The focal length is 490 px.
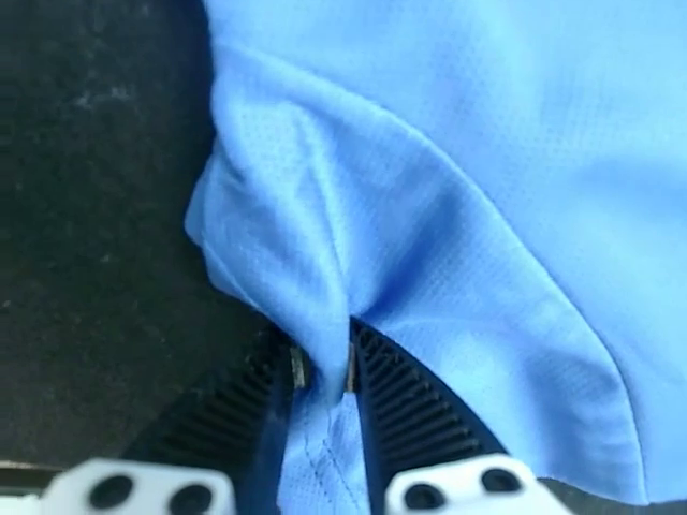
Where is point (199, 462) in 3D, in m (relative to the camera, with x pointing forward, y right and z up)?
(0.081, -0.023, -0.035)

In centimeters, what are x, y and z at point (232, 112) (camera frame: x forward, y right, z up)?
(9.1, -2.0, 2.5)

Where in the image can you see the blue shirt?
(483, 161)

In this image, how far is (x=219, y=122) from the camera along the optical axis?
91mm

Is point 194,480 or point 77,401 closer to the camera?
point 194,480

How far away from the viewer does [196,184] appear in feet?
0.33

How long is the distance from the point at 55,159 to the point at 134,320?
4.2 centimetres

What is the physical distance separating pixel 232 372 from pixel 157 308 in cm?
3.2

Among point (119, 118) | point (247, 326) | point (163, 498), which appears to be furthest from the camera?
point (247, 326)

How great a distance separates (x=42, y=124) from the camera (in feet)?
0.32

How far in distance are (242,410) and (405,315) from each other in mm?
50

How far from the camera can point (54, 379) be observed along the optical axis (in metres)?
0.14

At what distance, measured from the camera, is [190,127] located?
0.10m

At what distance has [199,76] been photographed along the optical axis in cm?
9.0

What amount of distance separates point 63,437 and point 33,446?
1.3 cm

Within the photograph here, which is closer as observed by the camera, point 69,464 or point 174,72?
point 174,72

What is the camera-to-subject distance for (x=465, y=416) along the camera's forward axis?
9.0 centimetres

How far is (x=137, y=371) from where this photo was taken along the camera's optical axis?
131 millimetres
